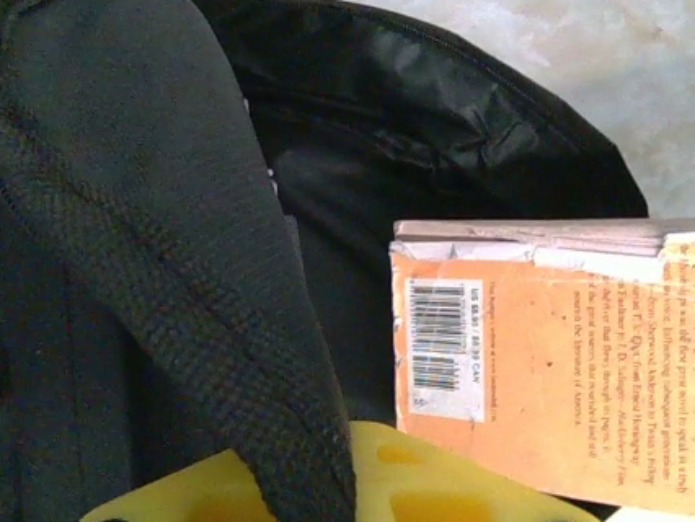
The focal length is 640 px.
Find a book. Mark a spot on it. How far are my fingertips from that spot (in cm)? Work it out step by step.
Where the fingertips would meet: at (340, 453), depth ≈ 9.4 cm
Book: at (579, 356), depth ≈ 23.4 cm
Forward = object depth - fingertip depth = 23.4 - 9.4 = 14.0 cm
Right of the fingertips ≈ 8.9 cm
Down from the fingertips ≈ 1.6 cm
Total distance = sqrt(forward^2 + right^2 + down^2) = sqrt(14.0^2 + 8.9^2 + 1.6^2) = 16.7 cm
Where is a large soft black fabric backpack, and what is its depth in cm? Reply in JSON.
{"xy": [75, 307], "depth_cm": 28.4}
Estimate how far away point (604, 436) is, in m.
0.233
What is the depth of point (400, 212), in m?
0.333
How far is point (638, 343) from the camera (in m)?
0.225
